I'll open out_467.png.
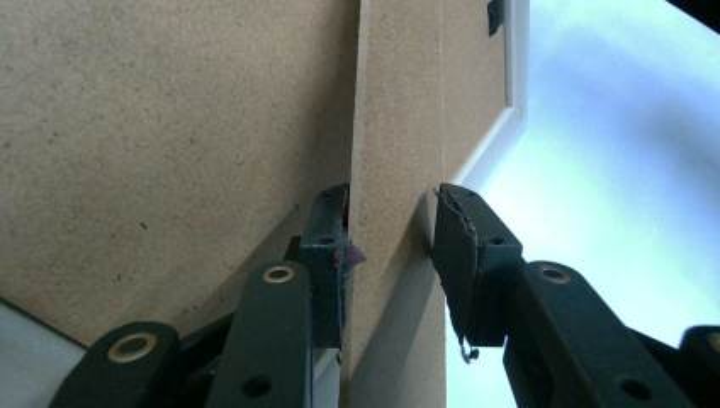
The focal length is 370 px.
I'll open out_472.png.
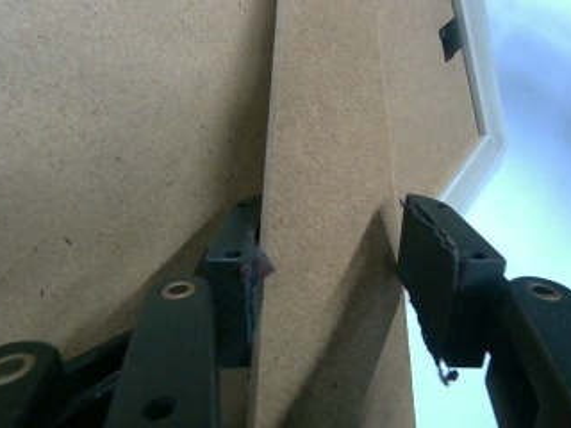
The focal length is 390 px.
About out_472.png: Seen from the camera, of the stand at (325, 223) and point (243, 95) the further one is point (243, 95).
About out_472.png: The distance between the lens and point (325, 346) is 8.2 centimetres.
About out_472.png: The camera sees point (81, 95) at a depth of 10.7 centimetres.
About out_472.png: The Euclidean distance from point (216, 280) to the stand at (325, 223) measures 2.9 centimetres.
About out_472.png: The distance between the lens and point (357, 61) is 11.2 centimetres.
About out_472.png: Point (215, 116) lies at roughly 13.1 centimetres from the camera.
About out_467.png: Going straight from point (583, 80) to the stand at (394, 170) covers 26.4 centimetres.
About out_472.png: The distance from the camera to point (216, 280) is 7.5 centimetres.
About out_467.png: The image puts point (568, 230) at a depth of 21.9 centimetres.
